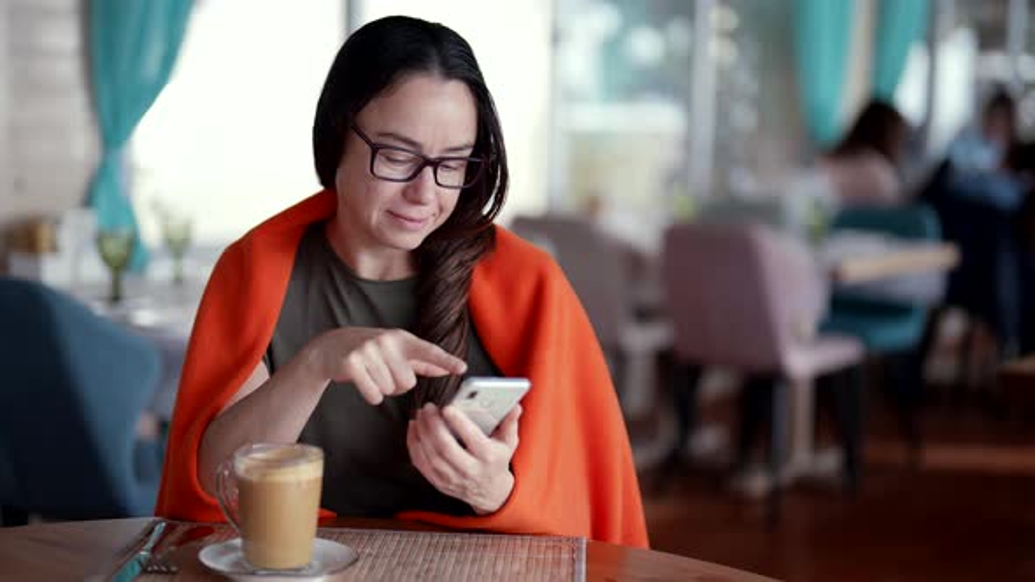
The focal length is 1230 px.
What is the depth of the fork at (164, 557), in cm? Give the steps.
Endpoints: (160, 524), (160, 574)
Real size ≈ 4.4 cm
Size in the image = 574 − 524 = 50 px
Depth = focal length × real size / size in the image = 1230 × 4.4 / 50 = 108.2 cm
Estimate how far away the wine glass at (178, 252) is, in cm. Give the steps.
Endpoints: (180, 218), (175, 284)
Real size ≈ 16.7 cm
Size in the image = √((180 − 175)² + (284 − 218)²) = 66 px
Depth = focal length × real size / size in the image = 1230 × 16.7 / 66 = 311.2 cm
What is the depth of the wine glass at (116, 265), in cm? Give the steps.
Endpoints: (124, 230), (112, 304)
Real size ≈ 17.5 cm
Size in the image = √((124 − 112)² + (304 − 230)²) = 75 px
Depth = focal length × real size / size in the image = 1230 × 17.5 / 75 = 287.0 cm
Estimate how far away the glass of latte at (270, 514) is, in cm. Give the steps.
Endpoints: (269, 443), (269, 571)
Real size ≈ 10.7 cm
Size in the image = 571 − 443 = 128 px
Depth = focal length × real size / size in the image = 1230 × 10.7 / 128 = 102.8 cm
